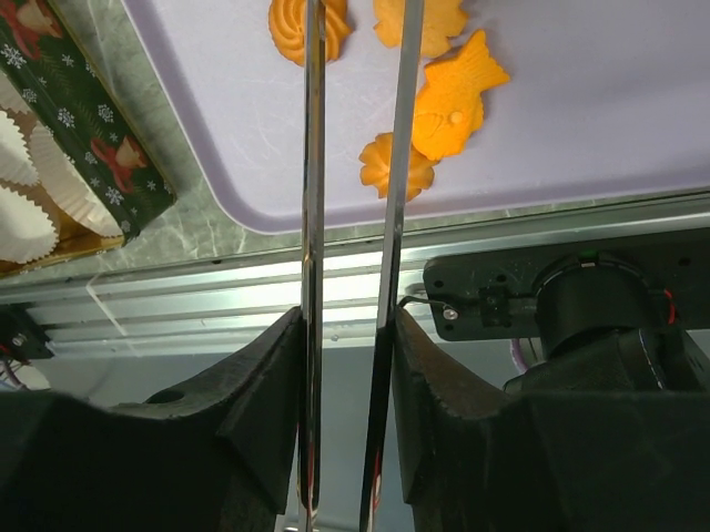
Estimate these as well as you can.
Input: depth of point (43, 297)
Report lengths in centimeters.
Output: Roughly 41.6 centimeters.
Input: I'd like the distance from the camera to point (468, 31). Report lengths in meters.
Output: Somewhere near 0.210 meters.
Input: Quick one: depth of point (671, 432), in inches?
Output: Looks like 1.2 inches.
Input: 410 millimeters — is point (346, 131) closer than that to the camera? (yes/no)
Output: Yes.
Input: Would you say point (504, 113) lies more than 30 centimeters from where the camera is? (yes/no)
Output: No.
